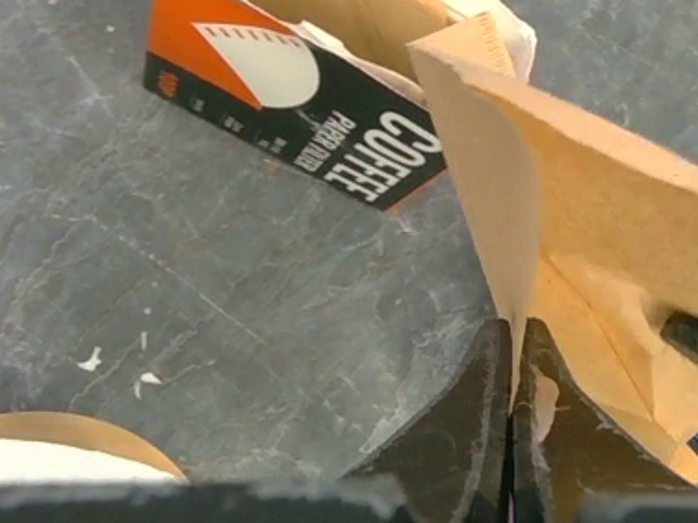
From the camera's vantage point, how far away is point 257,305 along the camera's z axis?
1.329 ft

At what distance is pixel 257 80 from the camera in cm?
34.6

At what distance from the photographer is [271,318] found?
406 mm

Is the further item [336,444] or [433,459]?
[336,444]

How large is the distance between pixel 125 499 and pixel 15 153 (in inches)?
15.00

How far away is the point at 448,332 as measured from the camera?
0.43m

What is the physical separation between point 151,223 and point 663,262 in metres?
0.30

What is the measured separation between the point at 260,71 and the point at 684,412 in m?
0.23

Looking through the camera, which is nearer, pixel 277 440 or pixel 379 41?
pixel 379 41

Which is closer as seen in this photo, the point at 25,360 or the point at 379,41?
the point at 379,41

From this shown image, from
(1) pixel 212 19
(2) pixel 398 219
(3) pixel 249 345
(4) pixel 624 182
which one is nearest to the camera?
(4) pixel 624 182

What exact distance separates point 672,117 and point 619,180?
40.5cm

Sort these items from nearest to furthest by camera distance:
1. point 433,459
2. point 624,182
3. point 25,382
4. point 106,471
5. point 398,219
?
point 433,459
point 624,182
point 106,471
point 25,382
point 398,219

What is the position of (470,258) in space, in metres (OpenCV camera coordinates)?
(0.067, -0.002, 0.438)

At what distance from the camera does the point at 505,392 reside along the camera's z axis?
0.345 ft

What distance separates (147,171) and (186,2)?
0.11 metres

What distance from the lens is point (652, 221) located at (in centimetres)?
13.2

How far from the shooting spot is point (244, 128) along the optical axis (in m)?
0.40

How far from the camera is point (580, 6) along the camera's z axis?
48.2cm

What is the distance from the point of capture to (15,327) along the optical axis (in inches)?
14.89

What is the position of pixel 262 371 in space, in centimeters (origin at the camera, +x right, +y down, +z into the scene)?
(-3.9, 5.2, 40.1)

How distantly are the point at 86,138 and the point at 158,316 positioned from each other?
0.09m

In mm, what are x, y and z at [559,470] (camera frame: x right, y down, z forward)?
(21, 21, 78)
